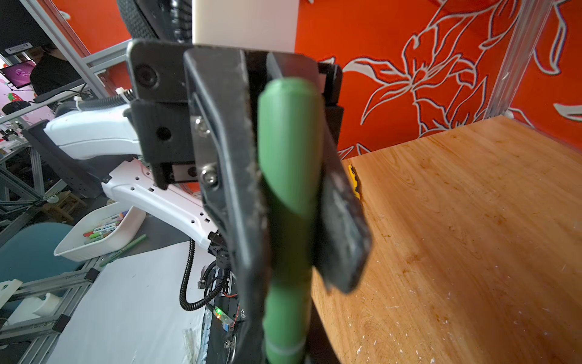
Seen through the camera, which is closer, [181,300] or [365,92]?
[181,300]

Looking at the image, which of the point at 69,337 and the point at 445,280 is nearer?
the point at 445,280

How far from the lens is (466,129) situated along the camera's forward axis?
587 millimetres

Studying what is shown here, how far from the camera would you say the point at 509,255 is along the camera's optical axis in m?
0.35

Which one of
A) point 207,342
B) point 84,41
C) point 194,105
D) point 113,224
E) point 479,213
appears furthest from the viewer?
point 113,224

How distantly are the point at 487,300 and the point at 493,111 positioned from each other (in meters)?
0.56

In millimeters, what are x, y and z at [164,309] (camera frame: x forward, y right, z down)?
(447, -262, 274)

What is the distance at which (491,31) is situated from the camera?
51.0cm

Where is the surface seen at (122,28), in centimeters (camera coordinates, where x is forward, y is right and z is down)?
(44.7, -35.4, -30.3)

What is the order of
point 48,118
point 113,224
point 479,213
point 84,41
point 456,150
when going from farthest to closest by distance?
point 113,224 → point 456,150 → point 84,41 → point 479,213 → point 48,118

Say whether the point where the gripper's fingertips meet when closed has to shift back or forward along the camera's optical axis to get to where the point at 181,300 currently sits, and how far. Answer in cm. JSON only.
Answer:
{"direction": "forward", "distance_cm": 26.1}

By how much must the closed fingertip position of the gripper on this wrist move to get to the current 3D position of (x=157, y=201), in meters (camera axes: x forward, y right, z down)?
(0.249, -0.212, -0.010)

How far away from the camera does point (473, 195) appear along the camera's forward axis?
441 mm

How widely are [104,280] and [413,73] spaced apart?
990 mm

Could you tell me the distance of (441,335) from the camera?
0.30 metres

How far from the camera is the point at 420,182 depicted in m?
0.50

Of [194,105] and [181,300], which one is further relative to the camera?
[181,300]

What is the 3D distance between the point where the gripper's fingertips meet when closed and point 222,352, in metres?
0.37

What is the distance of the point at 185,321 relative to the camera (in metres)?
0.42

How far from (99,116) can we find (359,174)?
0.55m

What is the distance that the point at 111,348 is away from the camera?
0.42m

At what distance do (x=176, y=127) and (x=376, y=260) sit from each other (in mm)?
423

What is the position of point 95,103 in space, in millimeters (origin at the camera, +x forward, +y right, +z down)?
(240, -222, -79)

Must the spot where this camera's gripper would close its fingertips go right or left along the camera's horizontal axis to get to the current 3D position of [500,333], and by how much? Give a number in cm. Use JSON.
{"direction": "right", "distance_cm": 30.4}

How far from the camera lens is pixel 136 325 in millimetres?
439

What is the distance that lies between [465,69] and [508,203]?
362 mm

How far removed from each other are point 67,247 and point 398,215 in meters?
0.96
